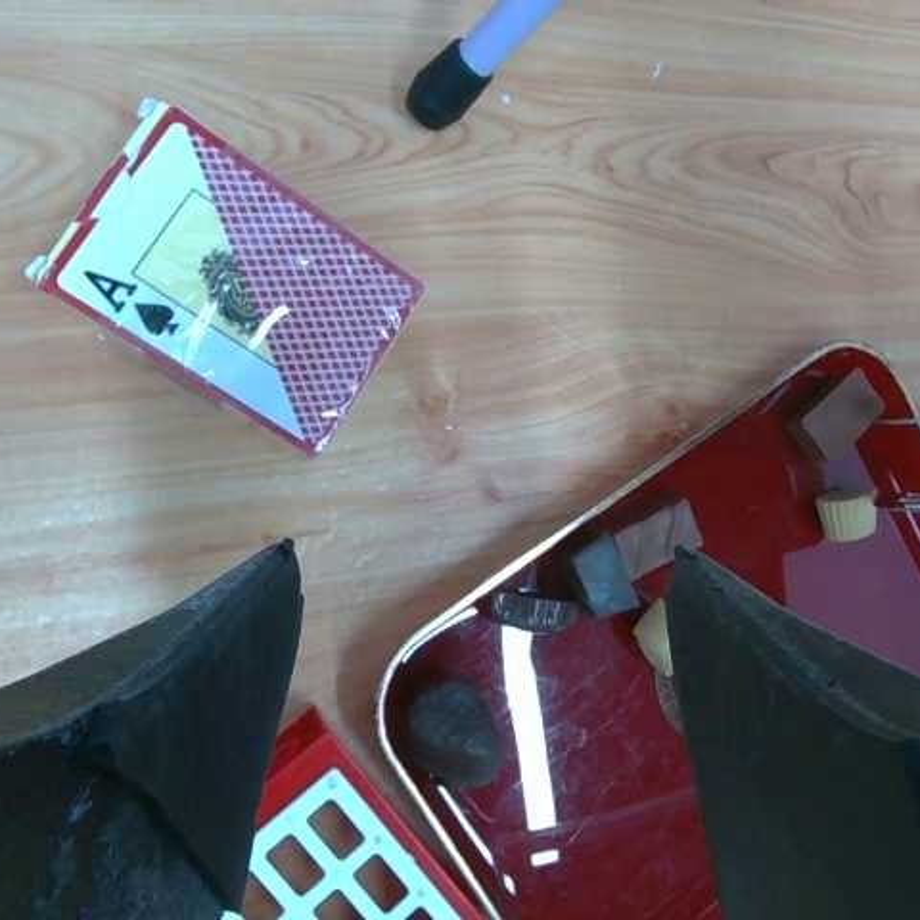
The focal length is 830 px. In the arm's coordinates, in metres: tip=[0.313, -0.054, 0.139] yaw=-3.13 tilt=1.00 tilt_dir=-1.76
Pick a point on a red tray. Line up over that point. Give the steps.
Red tray: pixel (574, 838)
Where the gripper would land: (362, 548)
Gap right in the picture ~ 0.077 m
Gap up in the picture ~ -0.102 m
Picture right, in the arm's axes = (cos(yaw), sin(yaw)) = (cos(-3.13), sin(-3.13)) = (-1.000, -0.012)
Picture up, in the arm's axes = (-sin(yaw), cos(yaw)) = (0.012, -1.000)
Move = gap right * picture right + gap up * picture up = 0.077 * (-1.000, -0.012) + (-0.102) * (0.012, -1.000) = (-0.078, 0.101) m
Goal = tip + move = (0.313, -0.054) + (-0.078, 0.101) = (0.235, 0.047) m
Length of the move = sqrt((-0.078)**2 + 0.101**2) = 0.128 m
Already lined up (within 0.02 m)? 0.128 >= 0.02, so no
